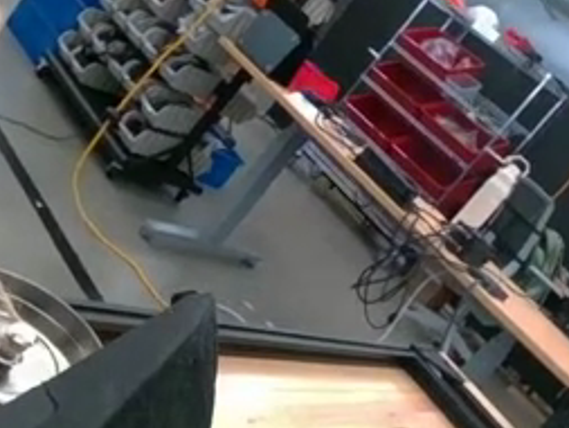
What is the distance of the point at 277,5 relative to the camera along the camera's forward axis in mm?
3410

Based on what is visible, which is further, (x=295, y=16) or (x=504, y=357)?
(x=295, y=16)

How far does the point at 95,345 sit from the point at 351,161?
8.586 feet

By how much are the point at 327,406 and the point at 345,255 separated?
452.7 centimetres

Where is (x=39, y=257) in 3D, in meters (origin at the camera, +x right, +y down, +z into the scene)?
(-0.874, 0.157, 2.698)

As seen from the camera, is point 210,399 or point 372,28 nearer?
point 210,399

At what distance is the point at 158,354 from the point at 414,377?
0.820 metres

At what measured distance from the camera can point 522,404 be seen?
9.992ft

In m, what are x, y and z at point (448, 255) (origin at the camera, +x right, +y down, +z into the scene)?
(0.603, 0.151, 2.622)

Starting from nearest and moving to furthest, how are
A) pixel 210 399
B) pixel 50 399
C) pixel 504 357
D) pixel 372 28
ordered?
pixel 50 399 → pixel 210 399 → pixel 504 357 → pixel 372 28

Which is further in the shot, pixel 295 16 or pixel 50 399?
pixel 295 16

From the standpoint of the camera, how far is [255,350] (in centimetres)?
60.7

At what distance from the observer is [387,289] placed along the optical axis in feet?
11.087

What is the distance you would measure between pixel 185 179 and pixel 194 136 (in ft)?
0.902

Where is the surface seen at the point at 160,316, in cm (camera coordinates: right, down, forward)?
(-1.6, 1.3, 9.8)

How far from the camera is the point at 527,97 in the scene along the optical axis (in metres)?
4.719

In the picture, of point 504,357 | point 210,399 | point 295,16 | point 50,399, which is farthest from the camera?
point 295,16

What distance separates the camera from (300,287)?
13.546 ft

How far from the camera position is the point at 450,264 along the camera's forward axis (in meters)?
2.559

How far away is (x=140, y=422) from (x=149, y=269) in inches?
125.44

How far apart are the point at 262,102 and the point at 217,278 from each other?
2.919ft

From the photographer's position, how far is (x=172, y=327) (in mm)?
93

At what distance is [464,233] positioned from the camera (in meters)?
2.743
